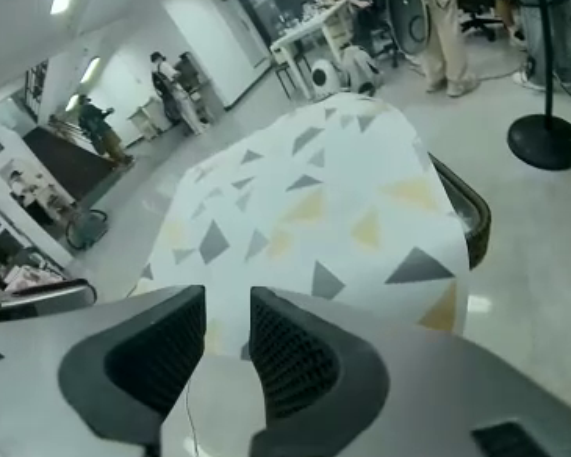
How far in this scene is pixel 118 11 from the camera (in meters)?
2.481

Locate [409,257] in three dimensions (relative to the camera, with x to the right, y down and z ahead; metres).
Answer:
(0.152, 0.039, 0.295)

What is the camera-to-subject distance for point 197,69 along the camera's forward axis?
356.1cm

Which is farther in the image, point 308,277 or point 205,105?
point 205,105

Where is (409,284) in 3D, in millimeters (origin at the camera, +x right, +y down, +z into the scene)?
(143, 67, 276)

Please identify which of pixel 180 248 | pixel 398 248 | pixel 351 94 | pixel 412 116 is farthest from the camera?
pixel 412 116

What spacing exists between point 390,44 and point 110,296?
13.570 feet

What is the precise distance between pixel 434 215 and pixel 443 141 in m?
1.405

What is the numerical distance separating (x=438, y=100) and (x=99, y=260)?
12.386 feet

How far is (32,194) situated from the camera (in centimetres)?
334.4

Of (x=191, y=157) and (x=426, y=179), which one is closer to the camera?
(x=426, y=179)

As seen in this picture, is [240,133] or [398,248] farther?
[240,133]

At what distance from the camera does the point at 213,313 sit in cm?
37.1

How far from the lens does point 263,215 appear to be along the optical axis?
47.3cm

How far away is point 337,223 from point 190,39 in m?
4.728

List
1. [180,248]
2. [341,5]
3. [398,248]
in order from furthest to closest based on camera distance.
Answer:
[341,5], [180,248], [398,248]

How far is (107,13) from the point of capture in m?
2.285

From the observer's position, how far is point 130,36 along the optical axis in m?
3.034

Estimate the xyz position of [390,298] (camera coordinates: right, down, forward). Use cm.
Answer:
(12.0, 8.1, 27.7)

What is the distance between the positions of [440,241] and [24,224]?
394.0 cm

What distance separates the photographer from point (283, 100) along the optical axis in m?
3.092

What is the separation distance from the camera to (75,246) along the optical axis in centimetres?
263.7

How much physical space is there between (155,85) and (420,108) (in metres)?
3.878
